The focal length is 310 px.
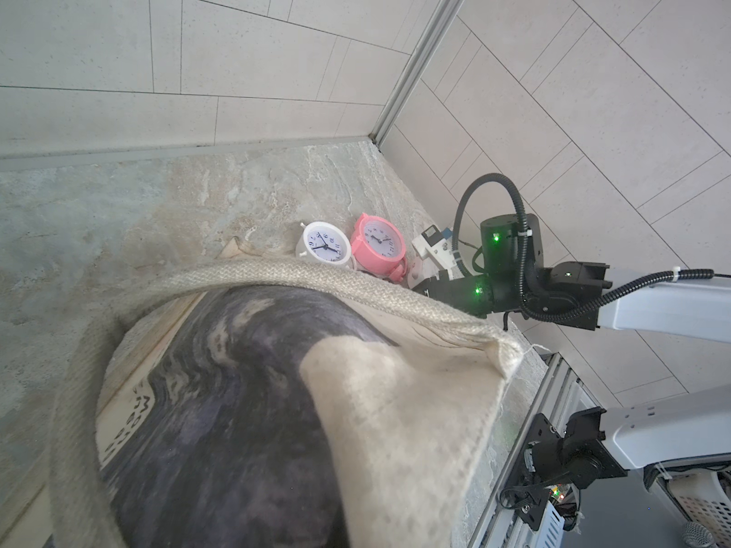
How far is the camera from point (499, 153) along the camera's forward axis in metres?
0.687

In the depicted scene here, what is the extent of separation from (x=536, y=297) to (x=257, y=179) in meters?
0.484

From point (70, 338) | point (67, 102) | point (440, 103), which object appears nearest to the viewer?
point (70, 338)

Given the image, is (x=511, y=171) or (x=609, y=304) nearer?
(x=609, y=304)

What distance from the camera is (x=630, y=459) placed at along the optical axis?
1.287 ft

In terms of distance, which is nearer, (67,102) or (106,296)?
(106,296)

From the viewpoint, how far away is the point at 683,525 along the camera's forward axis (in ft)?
1.992

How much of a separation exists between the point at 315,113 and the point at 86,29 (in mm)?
372

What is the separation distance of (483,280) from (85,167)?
56.1cm

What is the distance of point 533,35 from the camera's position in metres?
0.589

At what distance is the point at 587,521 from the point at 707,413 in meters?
0.310

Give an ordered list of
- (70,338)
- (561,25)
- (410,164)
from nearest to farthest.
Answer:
(70,338) → (561,25) → (410,164)

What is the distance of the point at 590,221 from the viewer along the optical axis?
615 mm

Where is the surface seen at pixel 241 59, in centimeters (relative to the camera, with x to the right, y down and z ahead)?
(-19.2, -31.1, 49.4)

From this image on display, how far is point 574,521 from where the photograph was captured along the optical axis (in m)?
0.491

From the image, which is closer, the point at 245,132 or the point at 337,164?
the point at 245,132

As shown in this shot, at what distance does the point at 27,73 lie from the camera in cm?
36.1

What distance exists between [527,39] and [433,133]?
9.62 inches

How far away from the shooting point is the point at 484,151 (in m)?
0.705

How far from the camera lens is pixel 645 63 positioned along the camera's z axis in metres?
0.507

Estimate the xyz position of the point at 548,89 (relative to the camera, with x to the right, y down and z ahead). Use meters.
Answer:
(0.357, -0.336, 0.599)

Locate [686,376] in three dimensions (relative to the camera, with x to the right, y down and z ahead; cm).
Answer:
(64.8, 19.4, 58.9)

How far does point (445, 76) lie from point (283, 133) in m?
0.387
